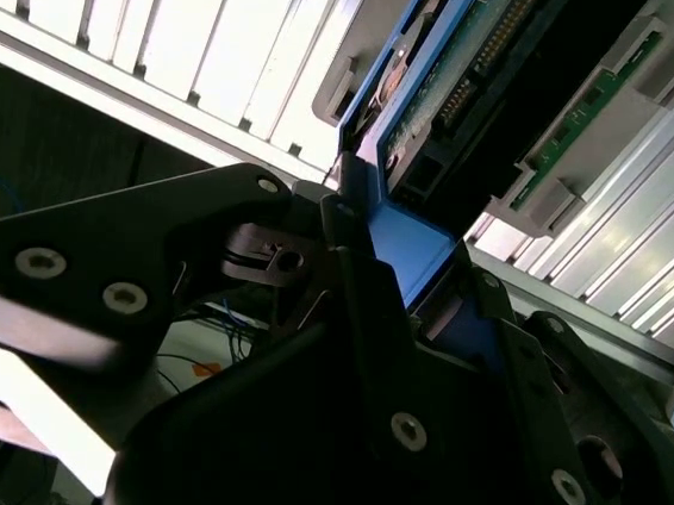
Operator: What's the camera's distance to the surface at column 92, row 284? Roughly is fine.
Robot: 7 centimetres.
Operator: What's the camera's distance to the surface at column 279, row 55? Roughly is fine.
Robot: 31 centimetres.
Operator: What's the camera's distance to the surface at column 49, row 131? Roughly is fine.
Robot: 123 centimetres.
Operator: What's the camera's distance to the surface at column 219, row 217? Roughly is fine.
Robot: 10 centimetres.
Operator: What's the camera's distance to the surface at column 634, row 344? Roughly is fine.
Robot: 43 centimetres.
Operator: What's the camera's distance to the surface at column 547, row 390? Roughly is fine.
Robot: 9 centimetres.
